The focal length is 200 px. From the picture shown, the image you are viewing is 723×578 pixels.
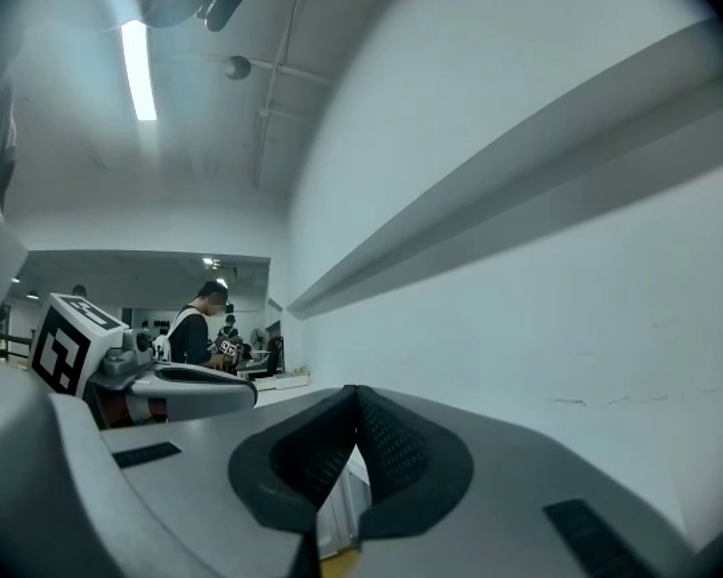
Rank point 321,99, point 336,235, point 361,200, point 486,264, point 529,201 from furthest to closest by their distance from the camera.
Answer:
point 321,99 > point 336,235 > point 361,200 > point 486,264 > point 529,201

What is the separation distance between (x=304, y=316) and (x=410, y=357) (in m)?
1.473

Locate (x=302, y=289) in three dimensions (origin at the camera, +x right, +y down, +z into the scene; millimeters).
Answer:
(-447, 6, 1501)

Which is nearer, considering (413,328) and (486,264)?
(486,264)

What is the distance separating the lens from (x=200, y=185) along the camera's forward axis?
211.8 centimetres

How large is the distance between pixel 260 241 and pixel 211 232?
0.648 metres

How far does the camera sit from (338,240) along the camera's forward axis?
3.068 feet

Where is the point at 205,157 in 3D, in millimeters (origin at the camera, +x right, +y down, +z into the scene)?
(-1917, -1616, 1827)

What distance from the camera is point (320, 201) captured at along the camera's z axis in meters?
1.210

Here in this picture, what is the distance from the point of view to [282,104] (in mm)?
1360

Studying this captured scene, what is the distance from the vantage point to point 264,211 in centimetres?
246.0

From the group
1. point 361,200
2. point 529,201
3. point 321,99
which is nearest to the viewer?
point 529,201

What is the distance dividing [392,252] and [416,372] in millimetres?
495

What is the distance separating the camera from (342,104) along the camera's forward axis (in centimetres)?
95.9

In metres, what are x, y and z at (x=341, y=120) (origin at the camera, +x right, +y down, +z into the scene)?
(-0.112, -0.982, 0.963)

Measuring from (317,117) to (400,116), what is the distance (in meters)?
1.403

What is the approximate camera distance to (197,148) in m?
1.669

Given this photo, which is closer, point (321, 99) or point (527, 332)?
point (527, 332)

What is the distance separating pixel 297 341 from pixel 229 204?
201.4 centimetres

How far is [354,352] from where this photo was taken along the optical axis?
3.593 ft

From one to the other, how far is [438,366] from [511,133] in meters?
0.654

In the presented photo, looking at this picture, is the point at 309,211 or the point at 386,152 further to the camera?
the point at 309,211

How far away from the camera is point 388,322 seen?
0.864 meters
